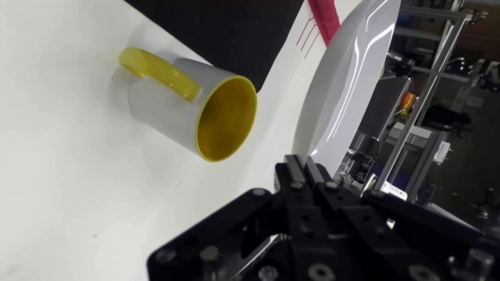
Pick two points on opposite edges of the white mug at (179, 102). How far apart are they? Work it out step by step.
Physical size ≈ 12.2 cm
Opposite edges: (129, 85), (251, 127)
Size in the image = sqrt((251 - 129)^2 + (127 - 85)^2) = 129 px
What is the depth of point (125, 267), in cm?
36.0
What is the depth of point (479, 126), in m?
3.962
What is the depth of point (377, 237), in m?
0.091
